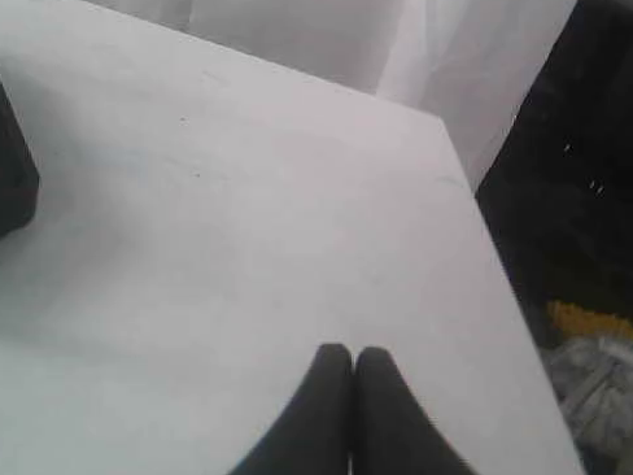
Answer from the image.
**If you stretched a string from the spot at (300, 336) straight to the spot at (305, 295), how long would it be in cm? Leave out the unit.**
3.9

**Point to the table.**
(266, 265)

